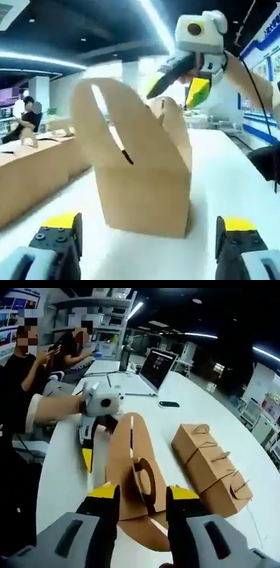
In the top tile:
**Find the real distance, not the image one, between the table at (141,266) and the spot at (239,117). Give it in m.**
The distance is about 4.349 m.

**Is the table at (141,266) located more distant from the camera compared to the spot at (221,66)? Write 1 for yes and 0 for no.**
0

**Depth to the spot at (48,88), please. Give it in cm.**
The spot at (48,88) sits about 518.4 cm away.

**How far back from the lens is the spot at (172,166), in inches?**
The depth is 4.9 in.

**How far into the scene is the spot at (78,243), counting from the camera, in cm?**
Roughly 8.1 cm.

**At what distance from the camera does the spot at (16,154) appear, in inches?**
That's 7.5 in.

